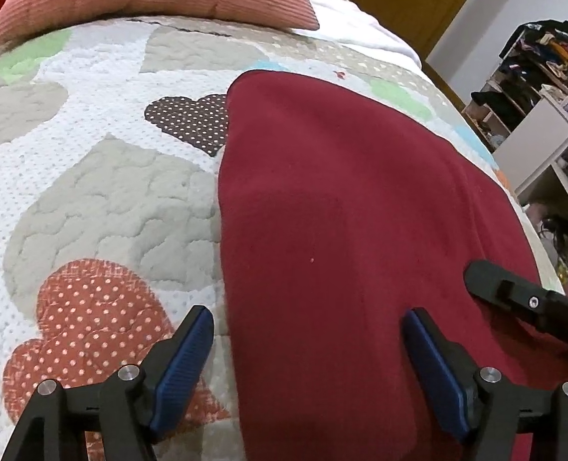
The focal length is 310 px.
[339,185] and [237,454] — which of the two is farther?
[339,185]

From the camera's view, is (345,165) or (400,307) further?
(345,165)

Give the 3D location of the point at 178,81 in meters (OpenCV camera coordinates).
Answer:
(-0.085, -0.117, 0.215)

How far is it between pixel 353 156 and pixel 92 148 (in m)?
0.152

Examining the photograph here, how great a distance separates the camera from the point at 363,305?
10.2 cm

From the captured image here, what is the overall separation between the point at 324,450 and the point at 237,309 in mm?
59

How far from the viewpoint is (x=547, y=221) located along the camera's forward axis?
3.626 feet

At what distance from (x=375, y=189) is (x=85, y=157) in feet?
0.535

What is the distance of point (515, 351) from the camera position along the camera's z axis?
0.117m

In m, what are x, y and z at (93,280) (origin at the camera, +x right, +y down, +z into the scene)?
(-0.086, 0.022, 0.120)

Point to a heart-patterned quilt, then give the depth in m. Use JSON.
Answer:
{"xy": [61, 180], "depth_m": 0.141}

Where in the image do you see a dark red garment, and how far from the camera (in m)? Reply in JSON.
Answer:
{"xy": [347, 220], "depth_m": 0.118}

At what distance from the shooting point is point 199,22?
287 millimetres

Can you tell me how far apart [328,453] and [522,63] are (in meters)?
2.261

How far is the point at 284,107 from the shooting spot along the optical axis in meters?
0.147

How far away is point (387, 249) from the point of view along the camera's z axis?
12.0cm

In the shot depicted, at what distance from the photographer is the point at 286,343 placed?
3.87 inches

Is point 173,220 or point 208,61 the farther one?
point 208,61

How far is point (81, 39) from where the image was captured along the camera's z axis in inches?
8.05
